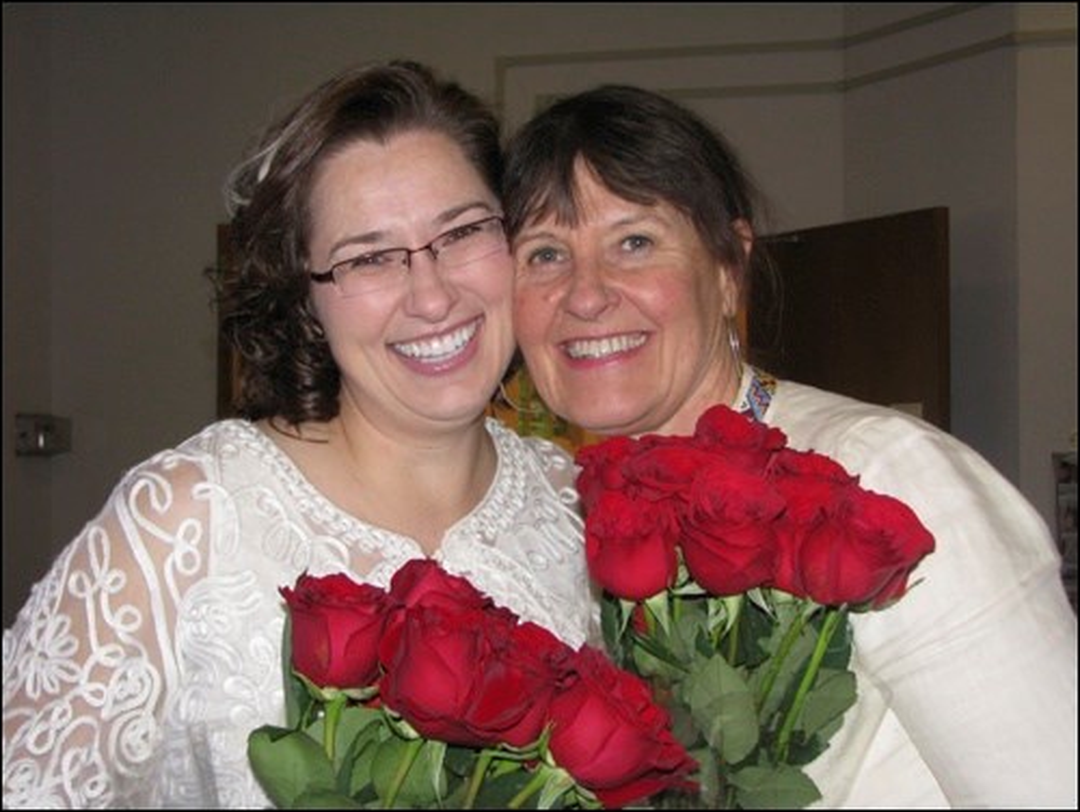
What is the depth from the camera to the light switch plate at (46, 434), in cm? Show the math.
Edge pixels: (14, 434), (71, 434)
True size parallel to the image plane ~ 20.6 cm
Apparent size = 71 - 14 = 57 px
Focal length ~ 1210 px
Distance from the camera = focal length * true size / apparent size = 1210 * 20.6 / 57 = 437.3 cm
